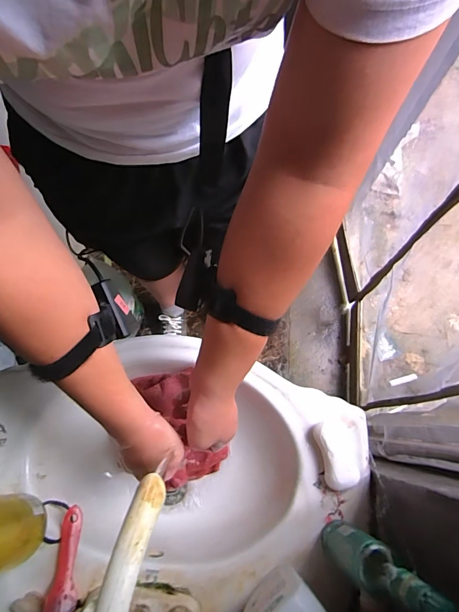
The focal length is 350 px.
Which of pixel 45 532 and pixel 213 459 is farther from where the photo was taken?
pixel 213 459

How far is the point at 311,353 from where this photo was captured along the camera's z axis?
127.6 cm

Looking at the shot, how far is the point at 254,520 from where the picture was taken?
52.9 centimetres

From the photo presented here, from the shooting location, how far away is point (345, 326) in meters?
1.29

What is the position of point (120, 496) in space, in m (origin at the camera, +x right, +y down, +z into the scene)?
(-0.177, 0.311, 0.578)

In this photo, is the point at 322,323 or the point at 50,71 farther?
the point at 322,323

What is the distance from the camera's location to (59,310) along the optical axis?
0.31 meters

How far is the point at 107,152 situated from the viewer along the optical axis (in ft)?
1.44

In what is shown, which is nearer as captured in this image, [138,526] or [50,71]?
[50,71]

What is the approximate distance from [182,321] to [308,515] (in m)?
0.83

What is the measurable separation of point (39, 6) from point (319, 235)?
0.23 metres

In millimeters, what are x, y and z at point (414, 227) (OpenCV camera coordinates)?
(783, -331, 1497)

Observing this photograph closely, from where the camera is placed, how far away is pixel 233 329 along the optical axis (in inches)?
14.23

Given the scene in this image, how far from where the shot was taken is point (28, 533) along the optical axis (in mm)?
425

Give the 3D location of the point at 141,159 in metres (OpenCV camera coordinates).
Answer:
(-0.113, -0.189, 0.457)

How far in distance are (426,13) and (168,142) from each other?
0.31 meters

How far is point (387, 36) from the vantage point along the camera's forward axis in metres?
0.20

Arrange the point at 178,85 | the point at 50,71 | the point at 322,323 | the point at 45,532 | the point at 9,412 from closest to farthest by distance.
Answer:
the point at 50,71, the point at 178,85, the point at 45,532, the point at 9,412, the point at 322,323

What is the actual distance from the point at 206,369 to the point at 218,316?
0.237 feet

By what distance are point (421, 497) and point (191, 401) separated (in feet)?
0.89

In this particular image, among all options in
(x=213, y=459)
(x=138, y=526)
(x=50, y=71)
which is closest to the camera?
(x=50, y=71)

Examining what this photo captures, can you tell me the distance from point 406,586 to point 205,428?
0.755ft

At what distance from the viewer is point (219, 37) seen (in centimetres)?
22.9
